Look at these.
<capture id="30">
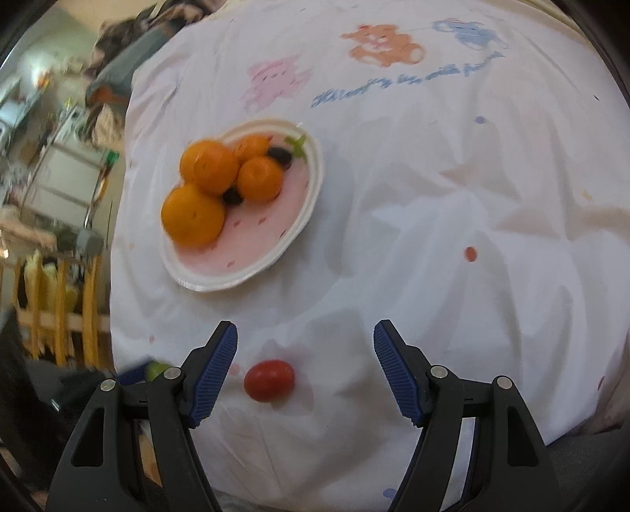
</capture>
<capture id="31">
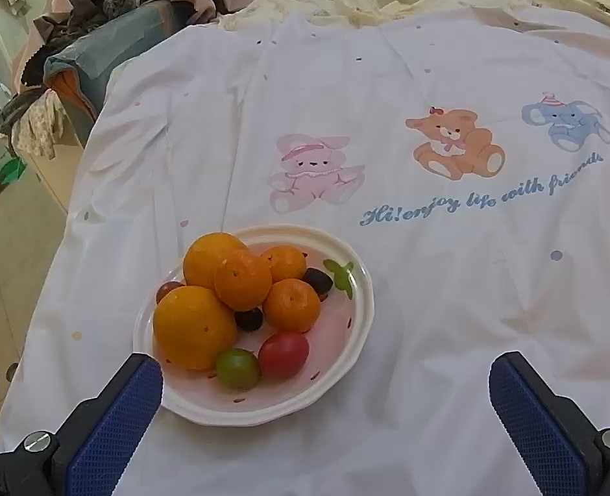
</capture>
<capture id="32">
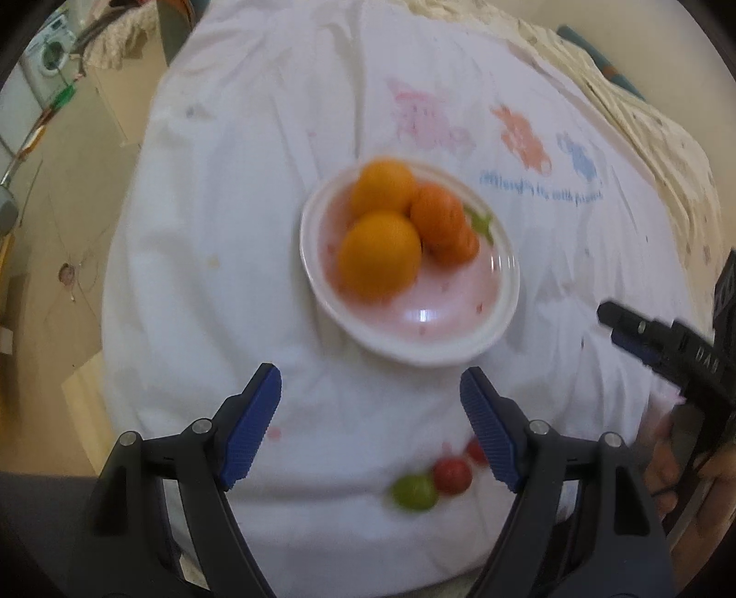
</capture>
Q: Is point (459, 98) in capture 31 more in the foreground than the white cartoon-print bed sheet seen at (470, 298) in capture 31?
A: no
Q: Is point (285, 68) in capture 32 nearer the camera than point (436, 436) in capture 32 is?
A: no
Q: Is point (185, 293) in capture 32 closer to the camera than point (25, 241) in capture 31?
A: yes
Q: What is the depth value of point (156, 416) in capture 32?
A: 5.5 in
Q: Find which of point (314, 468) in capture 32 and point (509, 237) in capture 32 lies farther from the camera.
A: point (509, 237) in capture 32
